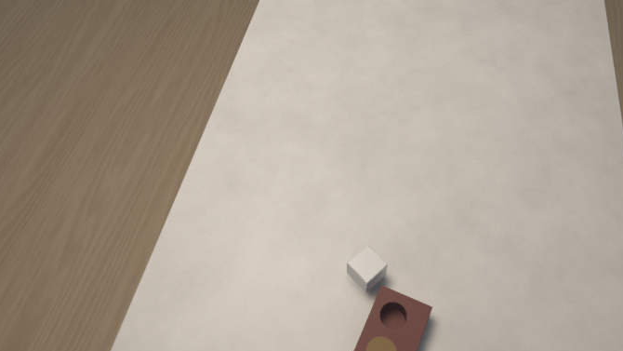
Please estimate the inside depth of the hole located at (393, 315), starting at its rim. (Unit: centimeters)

2.3

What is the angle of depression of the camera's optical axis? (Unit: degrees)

58

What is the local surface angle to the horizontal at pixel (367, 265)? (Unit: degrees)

0

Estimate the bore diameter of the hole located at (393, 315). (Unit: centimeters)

3.0

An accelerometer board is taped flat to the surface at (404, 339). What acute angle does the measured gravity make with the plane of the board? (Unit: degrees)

90

